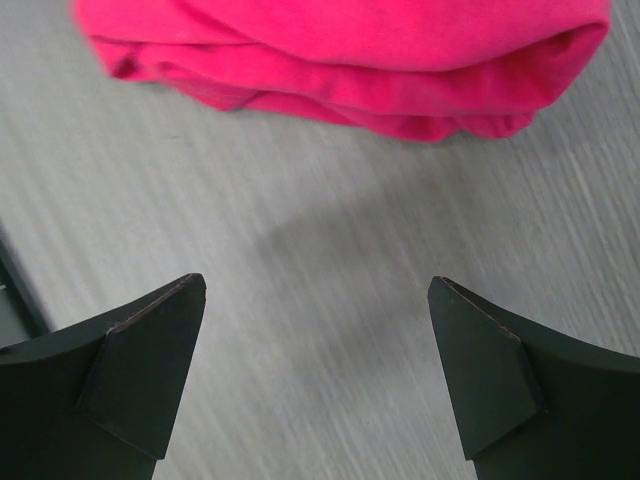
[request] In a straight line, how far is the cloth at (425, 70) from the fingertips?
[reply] 84 millimeters, roughly.
